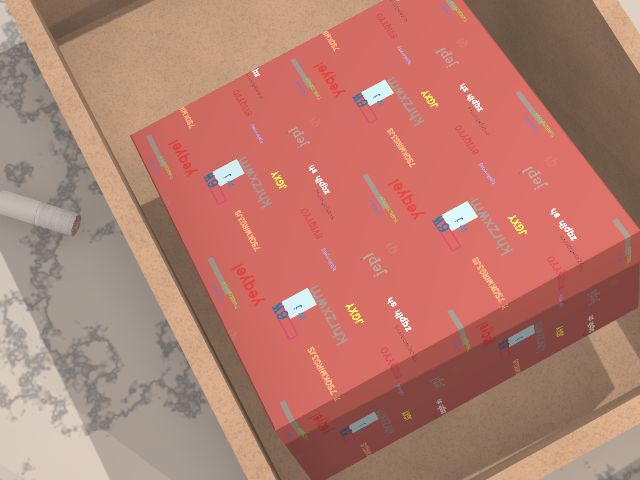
Measured from the camera, is the battery seen at column 39, row 213 farther than the spot at pixel column 611, row 260?
yes

Compute the depth of the spot at pixel column 536, row 84 in camera coordinates.
68.7 centimetres

From this vantage point, how far off is the spot at pixel column 568, row 105?
65.6 centimetres

Tell me if the spot at pixel column 54, row 250 is nearer to the camera than 160 centimetres.
yes

distance from camera to the spot at pixel column 209, row 26?
73.9 centimetres

please estimate depth for the spot at pixel column 567, row 383
68.4 centimetres

Let me know the depth of the spot at pixel column 274, row 43.
73.6 centimetres

